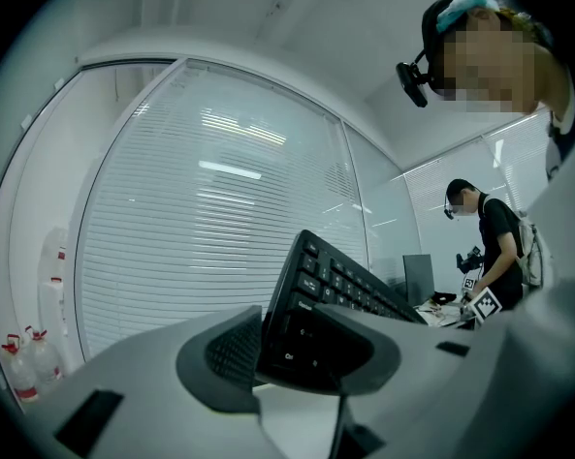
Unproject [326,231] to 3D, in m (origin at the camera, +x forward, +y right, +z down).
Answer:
(0.628, 0.170, 0.010)

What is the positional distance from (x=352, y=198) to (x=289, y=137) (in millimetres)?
478

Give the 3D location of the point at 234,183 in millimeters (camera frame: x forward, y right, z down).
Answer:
(469, -180, -158)

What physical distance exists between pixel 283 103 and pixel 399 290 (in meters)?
1.453

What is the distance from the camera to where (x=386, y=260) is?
0.847 metres

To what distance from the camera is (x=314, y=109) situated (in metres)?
0.889

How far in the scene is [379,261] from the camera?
0.800 metres

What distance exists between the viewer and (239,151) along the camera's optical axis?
0.510 meters

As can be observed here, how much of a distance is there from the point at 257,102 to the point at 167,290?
914 millimetres

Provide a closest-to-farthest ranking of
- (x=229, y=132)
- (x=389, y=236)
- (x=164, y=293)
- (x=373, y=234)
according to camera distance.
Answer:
(x=164, y=293) < (x=229, y=132) < (x=373, y=234) < (x=389, y=236)

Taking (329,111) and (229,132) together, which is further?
(329,111)

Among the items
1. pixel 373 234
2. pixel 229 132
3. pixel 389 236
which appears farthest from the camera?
pixel 389 236

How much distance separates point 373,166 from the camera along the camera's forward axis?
42.45 inches

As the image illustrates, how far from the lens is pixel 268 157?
568mm

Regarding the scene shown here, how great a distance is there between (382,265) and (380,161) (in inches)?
39.65

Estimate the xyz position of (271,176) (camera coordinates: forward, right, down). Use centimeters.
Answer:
(55.5, -6.0, -20.8)

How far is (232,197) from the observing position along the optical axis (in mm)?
455

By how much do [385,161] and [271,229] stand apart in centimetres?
149.0

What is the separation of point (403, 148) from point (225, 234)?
7.408ft

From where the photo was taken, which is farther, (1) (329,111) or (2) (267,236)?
(1) (329,111)

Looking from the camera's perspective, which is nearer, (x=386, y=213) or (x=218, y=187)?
(x=218, y=187)

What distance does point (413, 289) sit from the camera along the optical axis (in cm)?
68.5

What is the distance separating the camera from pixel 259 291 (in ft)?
1.394
